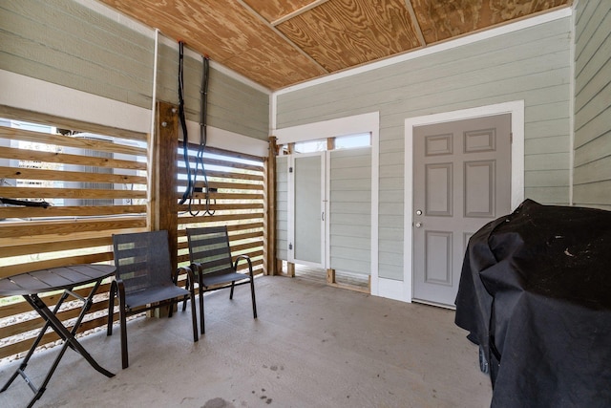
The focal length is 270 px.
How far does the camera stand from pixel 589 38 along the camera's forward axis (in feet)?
6.89

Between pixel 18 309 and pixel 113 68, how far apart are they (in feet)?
7.14

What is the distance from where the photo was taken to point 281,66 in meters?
3.64

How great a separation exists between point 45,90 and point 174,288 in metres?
1.94

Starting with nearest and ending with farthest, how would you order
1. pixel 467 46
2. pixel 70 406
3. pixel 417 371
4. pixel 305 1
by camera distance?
1. pixel 70 406
2. pixel 417 371
3. pixel 305 1
4. pixel 467 46

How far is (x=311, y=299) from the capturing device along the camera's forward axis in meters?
3.41

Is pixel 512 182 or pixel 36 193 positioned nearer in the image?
pixel 36 193

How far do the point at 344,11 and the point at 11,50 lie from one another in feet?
8.89

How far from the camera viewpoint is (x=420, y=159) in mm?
3260

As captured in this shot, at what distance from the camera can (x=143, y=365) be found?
80.8 inches

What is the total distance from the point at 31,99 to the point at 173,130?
3.59ft

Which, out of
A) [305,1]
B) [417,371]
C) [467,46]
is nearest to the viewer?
[417,371]

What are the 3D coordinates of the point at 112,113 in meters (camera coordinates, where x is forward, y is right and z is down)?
(2.55, -1.82, -0.85)

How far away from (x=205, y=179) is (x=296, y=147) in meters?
1.57

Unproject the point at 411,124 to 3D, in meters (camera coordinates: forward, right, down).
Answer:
(3.30, 1.29, -0.96)

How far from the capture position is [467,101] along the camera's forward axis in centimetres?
299

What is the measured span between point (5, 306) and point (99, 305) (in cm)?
61

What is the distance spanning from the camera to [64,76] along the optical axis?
229 centimetres

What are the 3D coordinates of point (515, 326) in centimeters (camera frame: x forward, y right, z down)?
(83, 64, 37)

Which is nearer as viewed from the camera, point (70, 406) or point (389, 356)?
point (70, 406)

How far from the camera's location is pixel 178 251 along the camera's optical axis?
10.3 feet

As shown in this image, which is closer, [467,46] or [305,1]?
[305,1]

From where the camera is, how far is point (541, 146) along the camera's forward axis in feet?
8.71
